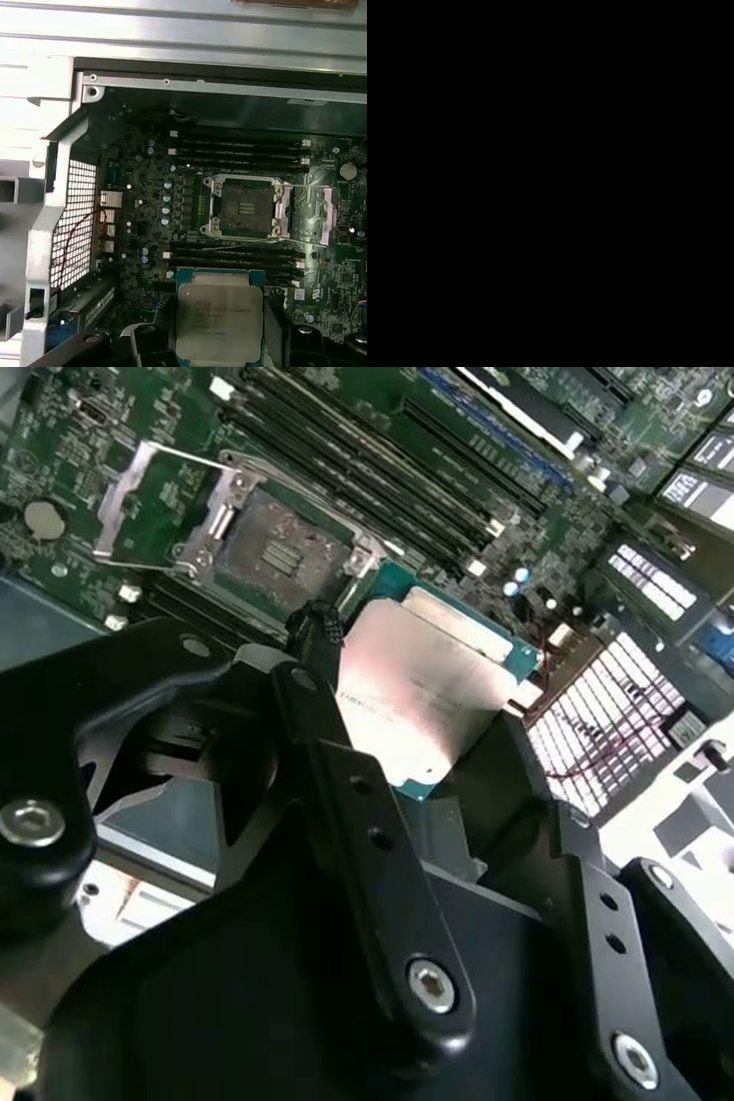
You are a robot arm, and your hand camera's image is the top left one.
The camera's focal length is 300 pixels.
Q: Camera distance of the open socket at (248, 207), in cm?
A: roughly 34.5 centimetres
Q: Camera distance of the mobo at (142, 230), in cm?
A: roughly 35.4 centimetres
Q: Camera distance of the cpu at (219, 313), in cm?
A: roughly 14.9 centimetres
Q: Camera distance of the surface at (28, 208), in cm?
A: roughly 38.0 centimetres
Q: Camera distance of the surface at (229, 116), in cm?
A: roughly 30.1 centimetres
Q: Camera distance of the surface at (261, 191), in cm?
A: roughly 34.4 centimetres
